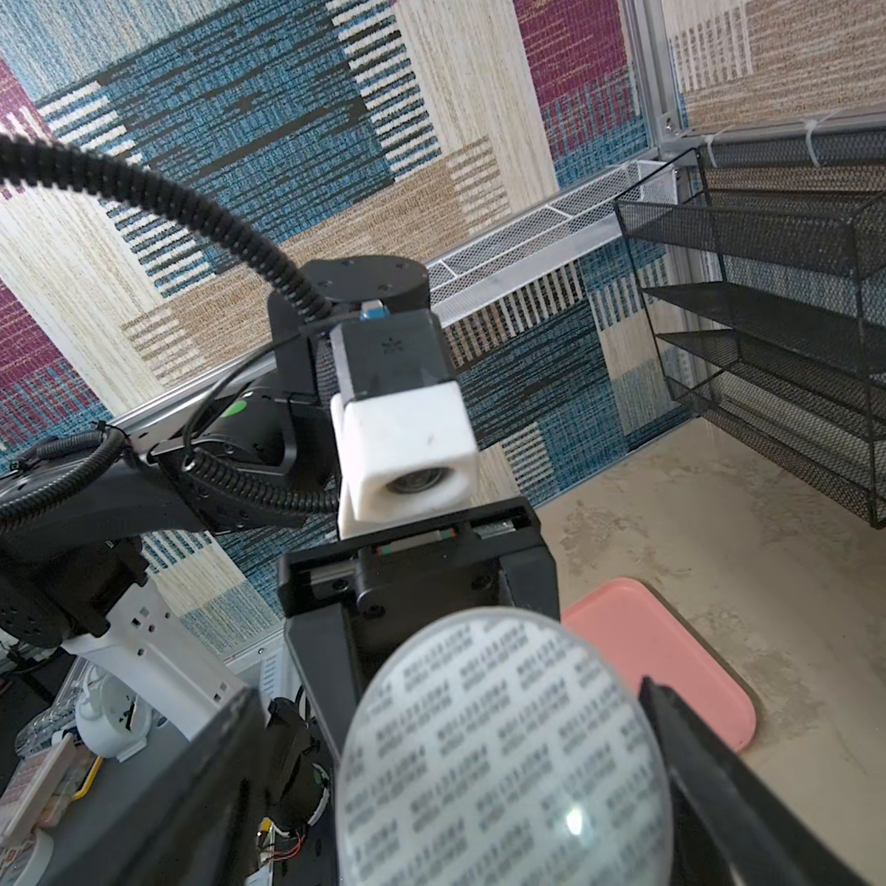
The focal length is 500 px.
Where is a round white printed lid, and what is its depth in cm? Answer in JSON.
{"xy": [498, 780], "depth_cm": 8.2}
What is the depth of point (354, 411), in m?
0.135
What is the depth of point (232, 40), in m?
0.547
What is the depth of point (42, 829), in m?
0.690
